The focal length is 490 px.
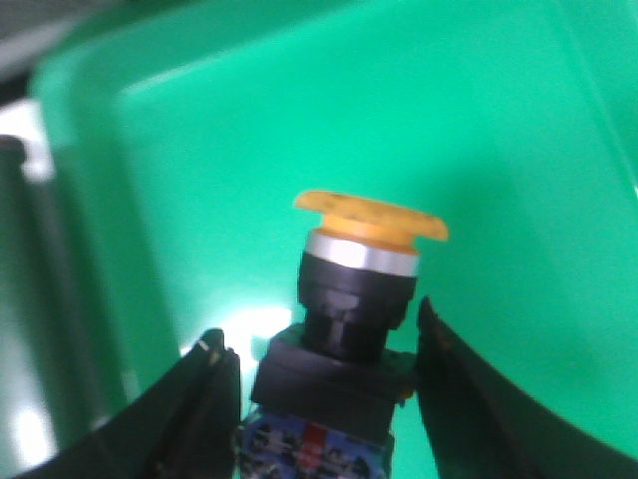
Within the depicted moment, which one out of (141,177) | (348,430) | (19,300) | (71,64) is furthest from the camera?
(141,177)

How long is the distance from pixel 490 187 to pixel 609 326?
78mm

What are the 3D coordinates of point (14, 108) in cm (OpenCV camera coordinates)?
(-13.4, -5.3, 22.0)

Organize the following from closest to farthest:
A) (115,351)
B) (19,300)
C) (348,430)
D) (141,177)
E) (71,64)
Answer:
1. (348,430)
2. (19,300)
3. (115,351)
4. (71,64)
5. (141,177)

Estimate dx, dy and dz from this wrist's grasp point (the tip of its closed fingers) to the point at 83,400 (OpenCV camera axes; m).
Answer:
(-0.087, 0.030, 0.061)

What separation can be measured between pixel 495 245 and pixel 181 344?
5.85 inches

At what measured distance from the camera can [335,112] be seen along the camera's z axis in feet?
0.774

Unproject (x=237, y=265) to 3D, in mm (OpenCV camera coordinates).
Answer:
(-37, 18, 231)

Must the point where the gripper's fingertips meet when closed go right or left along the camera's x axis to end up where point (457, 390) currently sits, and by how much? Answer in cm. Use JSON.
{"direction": "right", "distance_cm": 2.2}

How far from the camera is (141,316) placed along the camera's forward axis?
210mm

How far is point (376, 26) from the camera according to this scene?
0.789 ft

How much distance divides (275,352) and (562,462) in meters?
0.055

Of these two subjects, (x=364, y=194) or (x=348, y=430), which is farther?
(x=364, y=194)

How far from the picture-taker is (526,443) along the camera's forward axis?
0.222 ft

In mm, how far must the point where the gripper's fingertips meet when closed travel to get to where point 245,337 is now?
116

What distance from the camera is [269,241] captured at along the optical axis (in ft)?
0.761

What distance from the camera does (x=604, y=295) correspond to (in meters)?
0.215

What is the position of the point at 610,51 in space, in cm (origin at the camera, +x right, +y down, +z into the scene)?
(12.7, -7.6, 21.3)

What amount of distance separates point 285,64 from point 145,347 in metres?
0.146

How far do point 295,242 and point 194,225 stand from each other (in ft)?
0.162

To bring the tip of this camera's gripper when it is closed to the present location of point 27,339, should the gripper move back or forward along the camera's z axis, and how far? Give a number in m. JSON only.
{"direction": "forward", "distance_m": 0.048}

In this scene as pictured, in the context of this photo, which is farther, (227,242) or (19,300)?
(227,242)

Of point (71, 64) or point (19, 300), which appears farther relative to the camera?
point (71, 64)

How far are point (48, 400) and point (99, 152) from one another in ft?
0.359

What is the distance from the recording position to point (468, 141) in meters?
0.229

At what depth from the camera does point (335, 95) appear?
0.237 m

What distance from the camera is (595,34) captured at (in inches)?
8.53
